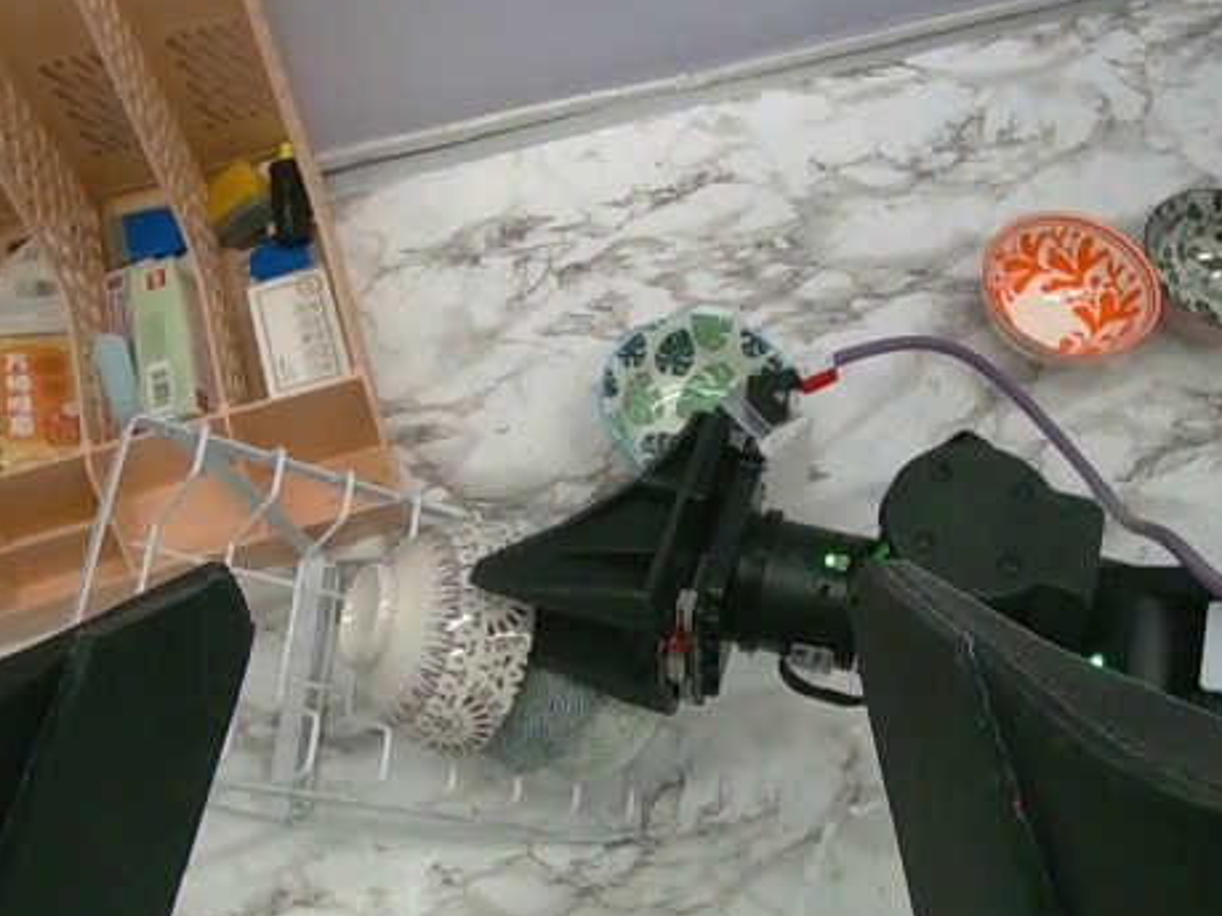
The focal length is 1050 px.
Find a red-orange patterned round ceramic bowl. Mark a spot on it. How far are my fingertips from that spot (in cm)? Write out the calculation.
Where the fingertips would meet: pixel (550, 583), depth ≈ 14.9 cm
Red-orange patterned round ceramic bowl: pixel (1066, 280), depth ≈ 72.0 cm
Forward = object depth − fingertip depth = 72.0 − 14.9 = 57.1 cm
Right of the fingertips ≈ 33.0 cm
Down from the fingertips ≈ -13.8 cm
Total distance = √(forward² + right² + down²) = √(57.1² + 33.0² + (-13.8)²) = 67.4 cm
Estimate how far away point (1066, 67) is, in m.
0.84
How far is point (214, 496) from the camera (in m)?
0.64
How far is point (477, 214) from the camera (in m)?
0.77
